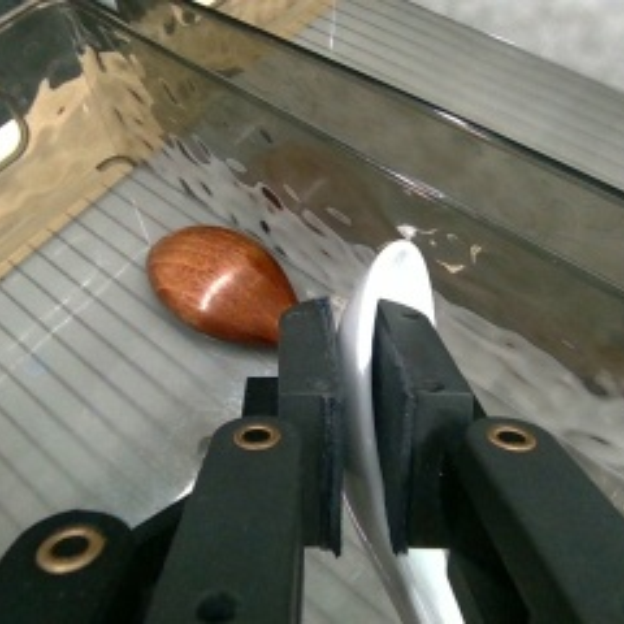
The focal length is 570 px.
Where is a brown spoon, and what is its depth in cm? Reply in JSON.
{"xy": [219, 282], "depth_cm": 20.1}
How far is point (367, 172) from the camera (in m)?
0.153
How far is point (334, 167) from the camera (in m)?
0.161
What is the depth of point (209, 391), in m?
0.197
